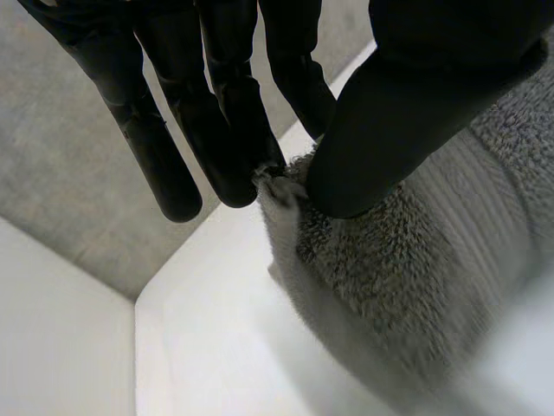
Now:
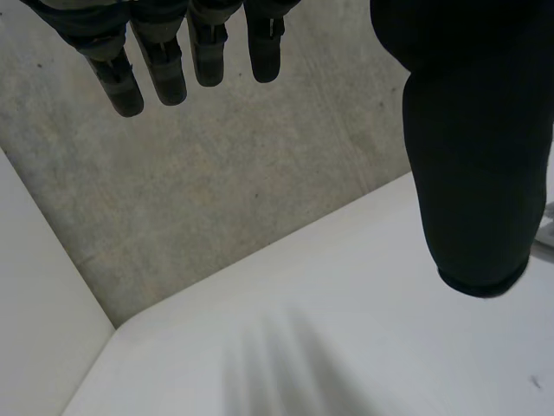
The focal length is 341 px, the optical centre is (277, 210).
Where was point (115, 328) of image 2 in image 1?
[134, 302]
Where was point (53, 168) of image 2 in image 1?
[6, 183]
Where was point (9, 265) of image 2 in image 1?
[24, 280]
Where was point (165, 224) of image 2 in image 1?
[139, 197]
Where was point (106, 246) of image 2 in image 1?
[92, 236]
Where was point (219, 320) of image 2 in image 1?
[229, 253]
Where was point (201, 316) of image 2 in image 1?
[211, 258]
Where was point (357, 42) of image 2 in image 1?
out of view
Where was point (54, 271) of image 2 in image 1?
[60, 273]
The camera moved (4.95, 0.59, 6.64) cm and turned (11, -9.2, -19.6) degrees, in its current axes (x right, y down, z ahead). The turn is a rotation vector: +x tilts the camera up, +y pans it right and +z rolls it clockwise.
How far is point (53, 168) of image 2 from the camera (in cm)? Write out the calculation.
In image 1: (6, 183)
Lens distortion: small
Without the rotation = (6, 183) rotated by (-11, 9.2, 19.6) degrees = (100, 176)
Shift in x = 100 - 53 = 47 px
Pixels from centre = 100 - 277 = -177 px
Depth = (focal length * move right - pixels from centre * move ahead) / shift = (341 * 4.95 - (-177) * 6.64) / 47 = (1687.95 - (-1175.28)) / 47 = 2863.23 / 47 = 60.9 cm
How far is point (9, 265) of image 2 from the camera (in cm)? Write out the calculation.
In image 1: (24, 280)
Lens distortion: small
Without the rotation = (24, 280) rotated by (-11, 9.2, 19.6) degrees = (75, 263)
Shift in x = 75 - 9 = 66 px
Pixels from centre = 75 - 277 = -202 px
Depth = (focal length * move right - pixels from centre * move ahead) / shift = (341 * 4.95 - (-202) * 6.64) / 66 = (1687.95 - (-1341.28)) / 66 = 3029.23 / 66 = 45.9 cm
